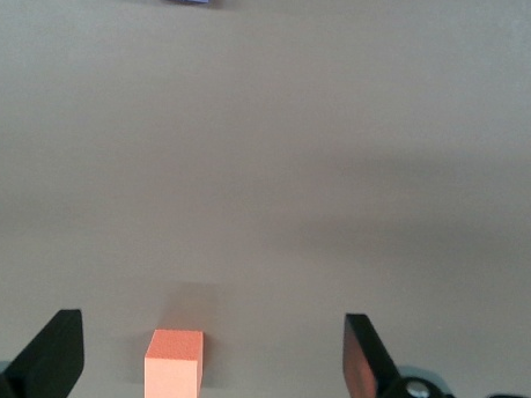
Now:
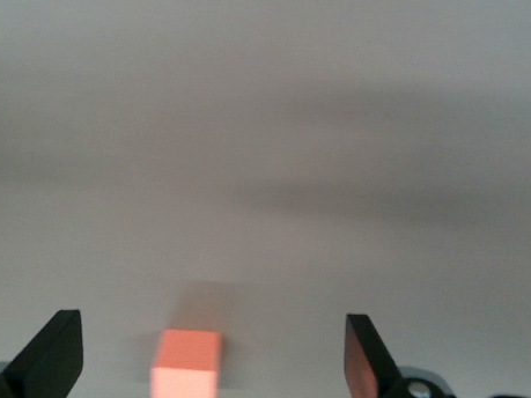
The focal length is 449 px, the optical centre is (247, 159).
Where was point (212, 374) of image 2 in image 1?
[198, 366]
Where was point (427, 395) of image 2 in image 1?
on the gripper
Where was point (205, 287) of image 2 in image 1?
[189, 288]
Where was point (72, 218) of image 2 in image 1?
[74, 226]
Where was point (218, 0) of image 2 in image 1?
[196, 41]
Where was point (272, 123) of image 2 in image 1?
[243, 140]
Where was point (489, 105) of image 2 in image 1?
[422, 121]
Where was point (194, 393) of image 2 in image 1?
[181, 383]
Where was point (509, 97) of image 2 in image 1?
[437, 114]
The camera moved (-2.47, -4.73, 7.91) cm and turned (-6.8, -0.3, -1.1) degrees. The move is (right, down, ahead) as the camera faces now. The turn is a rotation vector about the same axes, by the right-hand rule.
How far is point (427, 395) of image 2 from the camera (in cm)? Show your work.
Match in image 1: it moves with the camera, so can't triangulate
Estimated depth ≈ 10.1 cm
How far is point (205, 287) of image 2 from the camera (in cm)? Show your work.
Match in image 1: (189, 288)
Lens distortion: small
With the camera's turn undone = (189, 288) rotated by (6.8, 0.3, 1.1) degrees = (191, 231)
Parallax in y = 231 − 287 = -56 px
Pixels from centre = 231 − 159 = 72 px
Depth = (focal length × move down − pixels from centre × move ahead) / parallax = (449 × (-4.73) − 72 × 7.91) / (-56) = (-2123.77 − 569.52) / (-56) = -2693.29 / (-56) = 48.1 cm
